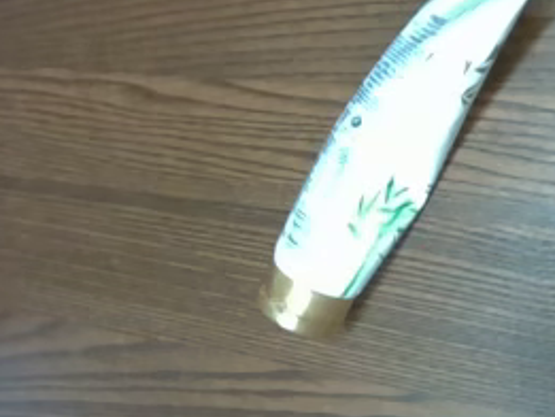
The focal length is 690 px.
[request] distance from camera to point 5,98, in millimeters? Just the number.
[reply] 517
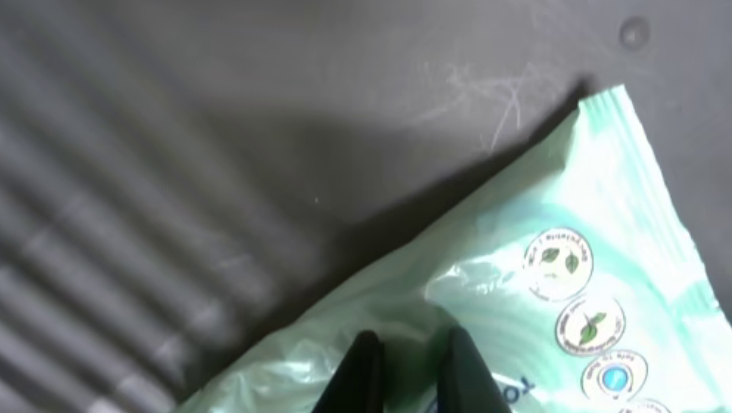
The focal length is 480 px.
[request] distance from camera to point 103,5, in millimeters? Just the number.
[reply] 96
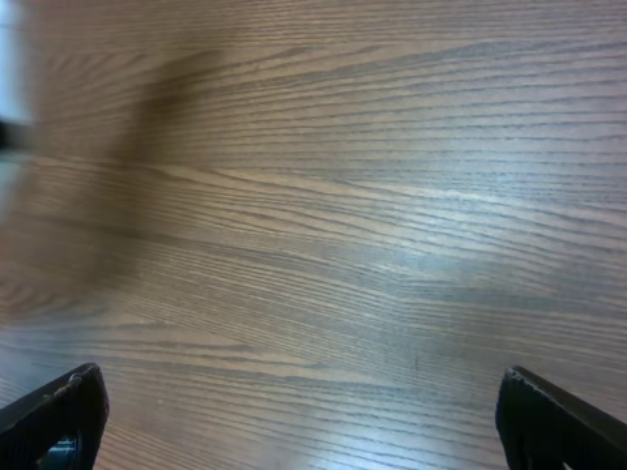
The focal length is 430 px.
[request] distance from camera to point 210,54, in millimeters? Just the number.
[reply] 424
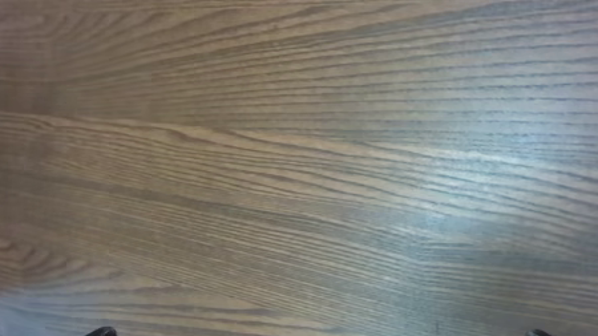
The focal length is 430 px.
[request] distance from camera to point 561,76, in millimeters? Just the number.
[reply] 316
